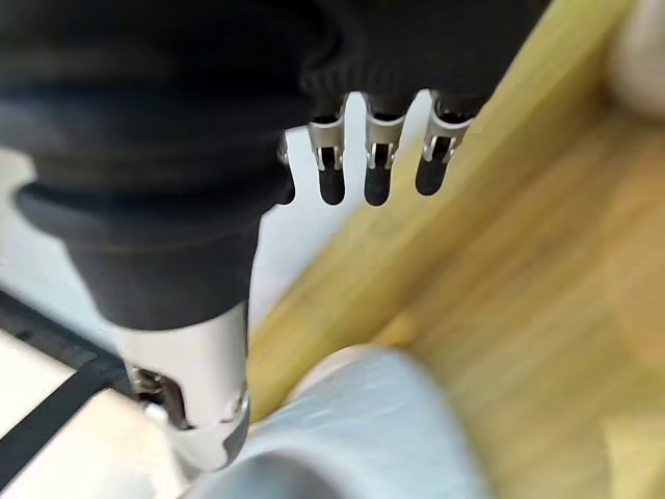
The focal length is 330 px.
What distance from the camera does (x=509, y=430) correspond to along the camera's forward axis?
0.133 m

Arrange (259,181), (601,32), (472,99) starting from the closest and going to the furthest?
1. (259,181)
2. (472,99)
3. (601,32)

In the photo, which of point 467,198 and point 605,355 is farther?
point 467,198

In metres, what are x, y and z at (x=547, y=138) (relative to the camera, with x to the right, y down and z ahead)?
(0.117, -0.066, 0.166)

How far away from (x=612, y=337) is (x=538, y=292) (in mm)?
36

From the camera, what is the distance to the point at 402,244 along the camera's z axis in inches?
7.54

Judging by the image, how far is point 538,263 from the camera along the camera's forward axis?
0.161m

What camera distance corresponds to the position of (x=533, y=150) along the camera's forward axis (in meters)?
0.168

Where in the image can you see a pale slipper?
[353, 438]

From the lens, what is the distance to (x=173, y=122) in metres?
0.046

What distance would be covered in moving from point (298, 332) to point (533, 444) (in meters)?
0.134

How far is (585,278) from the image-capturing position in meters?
0.138

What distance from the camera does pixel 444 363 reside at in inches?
6.77

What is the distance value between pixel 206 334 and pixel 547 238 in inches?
6.78

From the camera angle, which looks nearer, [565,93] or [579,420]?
[579,420]

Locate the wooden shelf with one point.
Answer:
[520, 280]

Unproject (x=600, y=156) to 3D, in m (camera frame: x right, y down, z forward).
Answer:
(0.141, -0.055, 0.161)

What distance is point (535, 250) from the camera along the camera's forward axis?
0.166m

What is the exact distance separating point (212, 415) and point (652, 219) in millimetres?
176
